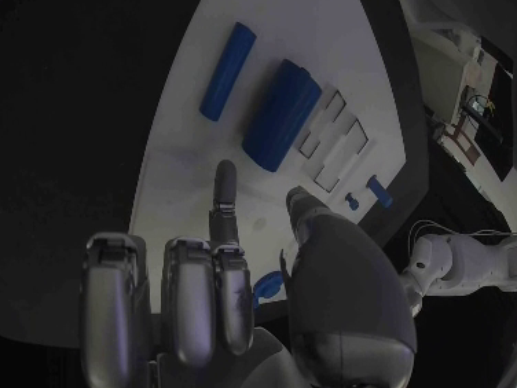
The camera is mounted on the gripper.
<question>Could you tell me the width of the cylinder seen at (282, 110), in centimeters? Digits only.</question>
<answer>3.0</answer>
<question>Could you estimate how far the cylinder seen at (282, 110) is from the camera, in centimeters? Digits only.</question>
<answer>10.9</answer>
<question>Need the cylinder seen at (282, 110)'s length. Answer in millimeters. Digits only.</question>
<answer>59</answer>
